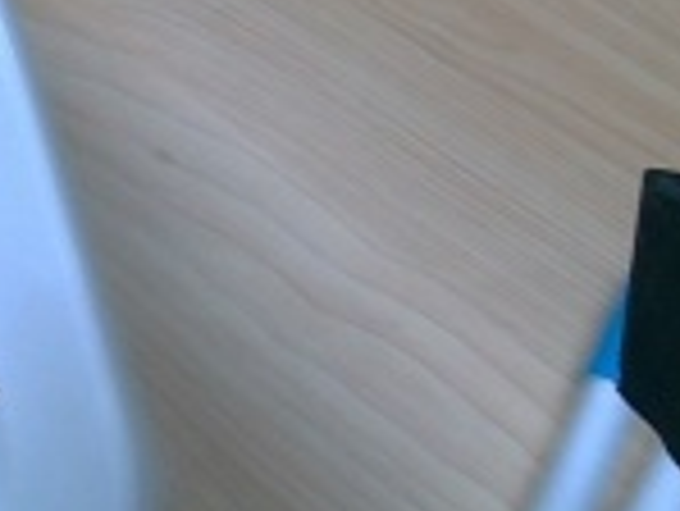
Could you estimate how far pixel 203,61 is from the camera? Roughly is fine. 33 cm
Could you estimate how far pixel 413,294 is from the camera? Roughly is fine. 29 cm
Could you estimate how far pixel 449,52 is from the camera? Roughly is fine. 35 cm
